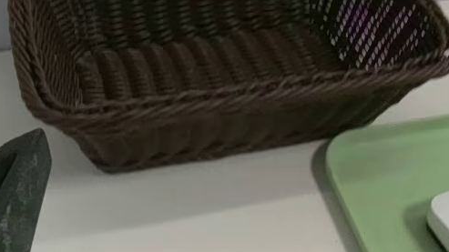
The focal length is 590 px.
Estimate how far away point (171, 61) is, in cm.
51.0
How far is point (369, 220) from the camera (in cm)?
42.6
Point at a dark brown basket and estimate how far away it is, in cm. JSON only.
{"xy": [219, 37], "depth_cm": 53.3}
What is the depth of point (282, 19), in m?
0.544
